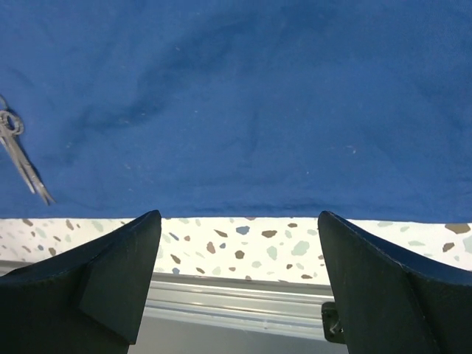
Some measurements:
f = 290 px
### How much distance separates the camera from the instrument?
363 mm

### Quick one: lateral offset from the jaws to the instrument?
290 mm to the left

